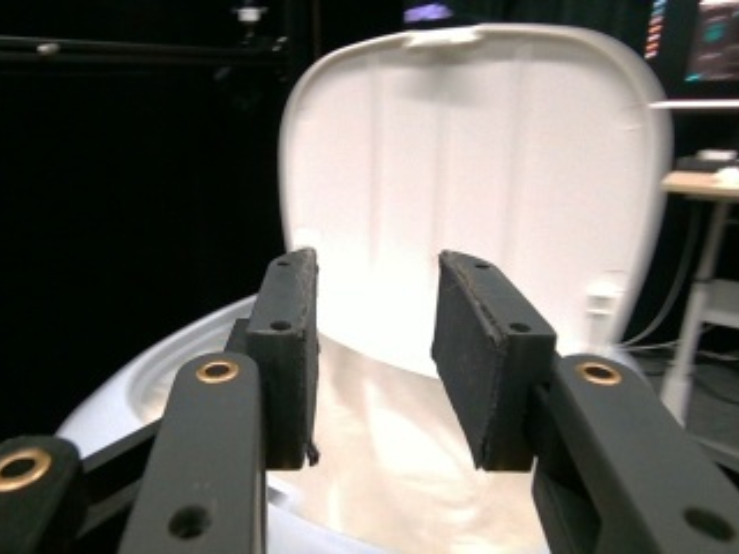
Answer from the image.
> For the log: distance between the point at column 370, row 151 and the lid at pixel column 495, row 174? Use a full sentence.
distance from the point at column 370, row 151 to the lid at pixel column 495, row 174 is roughly 0.060m
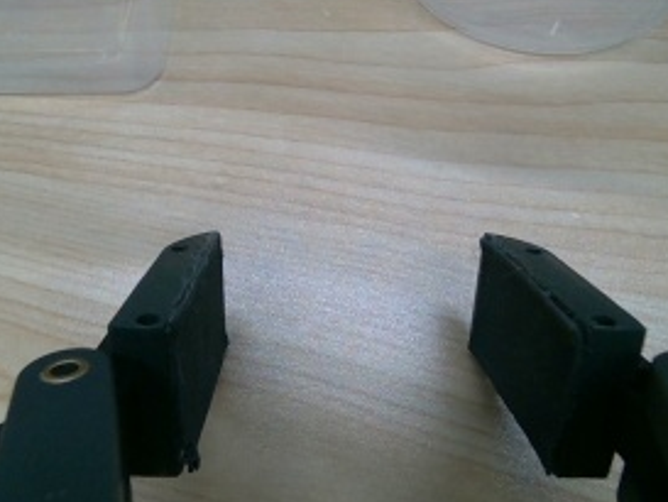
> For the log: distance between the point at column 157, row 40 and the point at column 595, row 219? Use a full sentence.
distance from the point at column 157, row 40 to the point at column 595, row 219 is roughly 0.126m
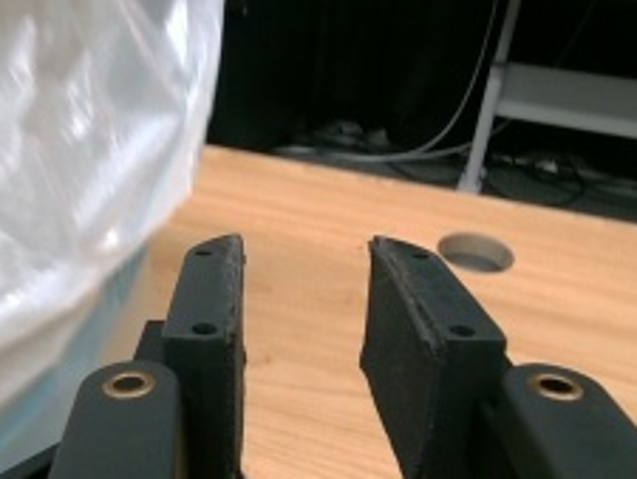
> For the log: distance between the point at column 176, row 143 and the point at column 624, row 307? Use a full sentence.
distance from the point at column 176, row 143 to the point at column 624, row 307 is roughly 0.324m
